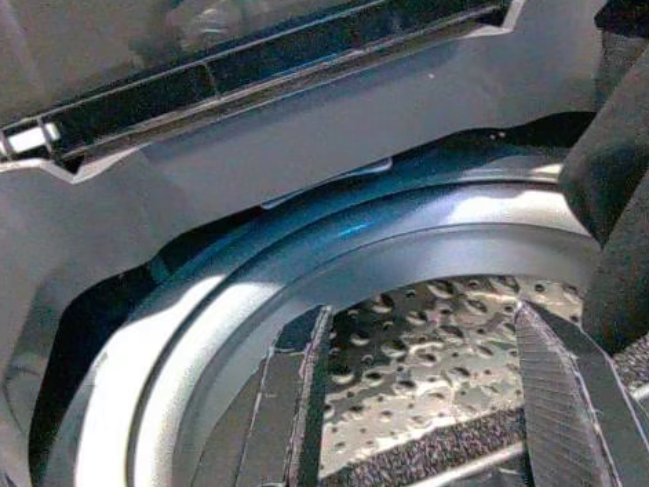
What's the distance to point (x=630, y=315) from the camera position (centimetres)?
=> Approx. 26.4 centimetres
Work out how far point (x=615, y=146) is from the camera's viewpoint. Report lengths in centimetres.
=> Approx. 27.5 centimetres
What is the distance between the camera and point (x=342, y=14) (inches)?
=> Approx. 13.8 inches
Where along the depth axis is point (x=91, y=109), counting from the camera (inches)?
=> Approx. 13.3 inches
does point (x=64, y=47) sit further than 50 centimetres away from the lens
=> No
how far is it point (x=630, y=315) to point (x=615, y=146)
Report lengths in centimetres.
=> Approx. 8.5 centimetres
